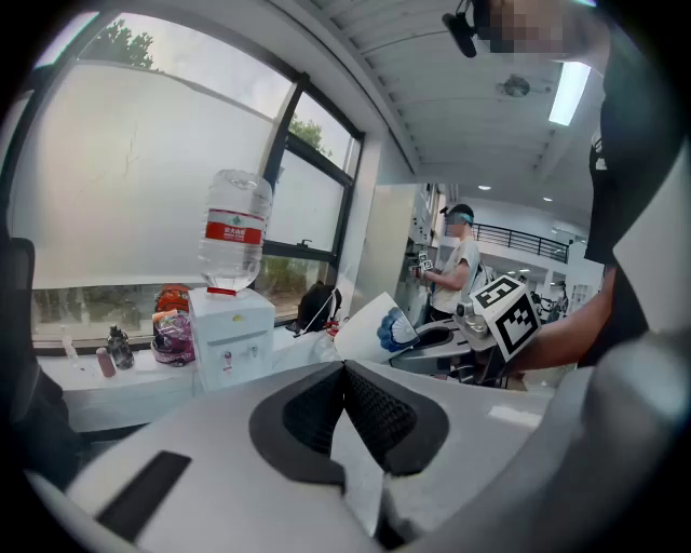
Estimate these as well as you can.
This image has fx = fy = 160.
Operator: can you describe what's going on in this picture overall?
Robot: it's a fisheye view of a bright indoor space, with dark gripper jaws in the foreground and large windows on the left. a water dispenser stands by the windows with bags and bottles nearby. on the right, someone close by is next to a device with black and white markers, and another person stands further back.
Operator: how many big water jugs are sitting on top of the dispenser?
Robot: there's one big water jug on the dispenser.
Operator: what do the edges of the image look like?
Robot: dark and curved, like a fisheye lens
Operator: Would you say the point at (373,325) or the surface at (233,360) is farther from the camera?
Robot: surface at (233,360)
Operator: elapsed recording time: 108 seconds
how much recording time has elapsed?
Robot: 108 seconds of recording time have elapsed.
